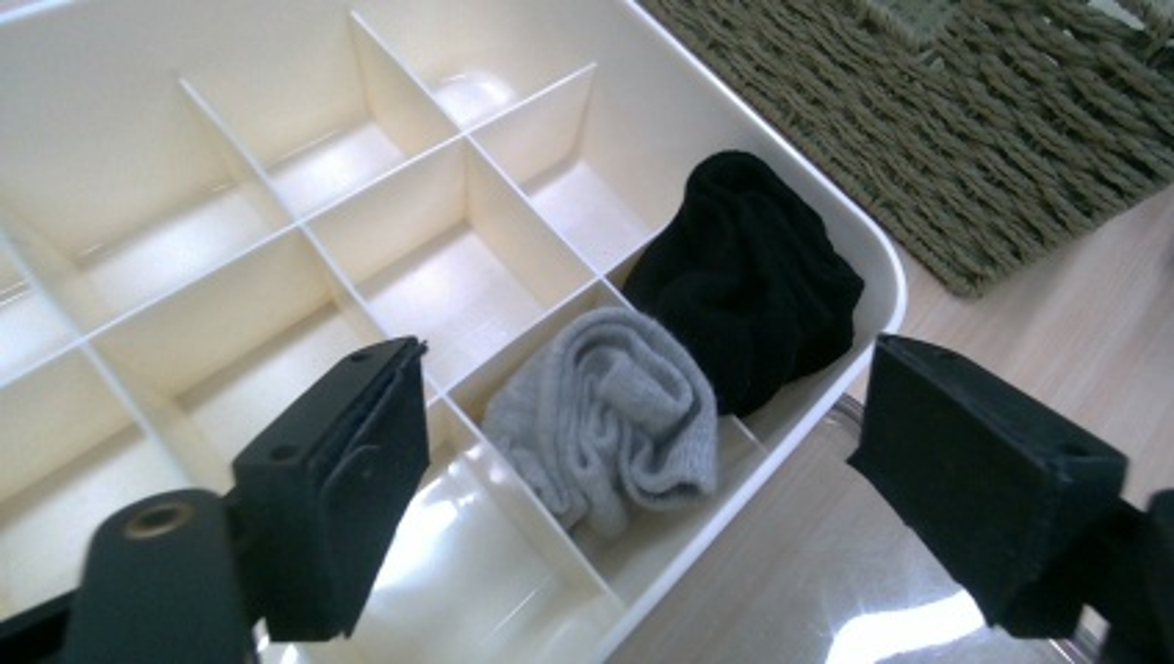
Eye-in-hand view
Along the image's vertical axis, the cream divided box at 317,175 is displaced from the grey sock in this direction: up.
Left/right direction to push the grey sock to the cream divided box at 317,175: left.
the depth move for the grey sock to reach the cream divided box at 317,175, relative to the camera, is farther
